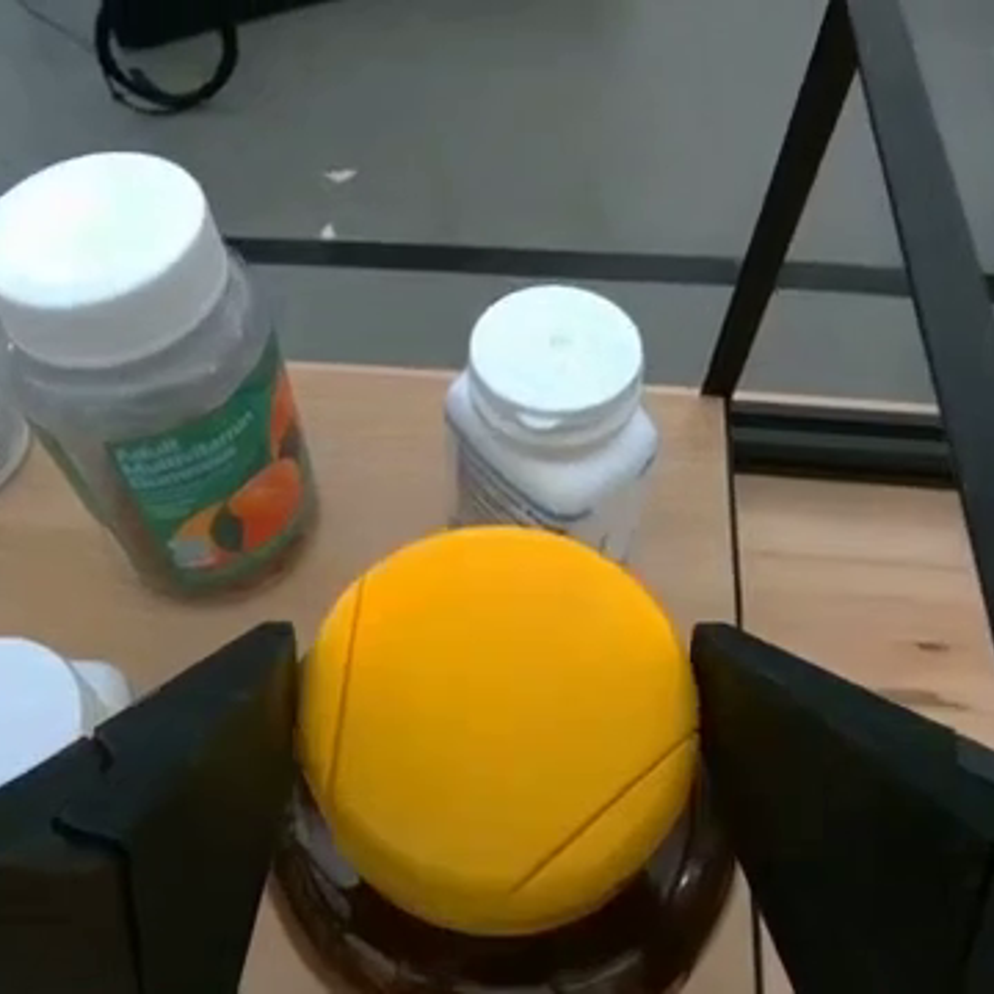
The camera's distance to the green label at pixel (213, 473) comes out to 21.7 centimetres.
The span of the yellow cap from edge to edge is 4.3 centimetres.
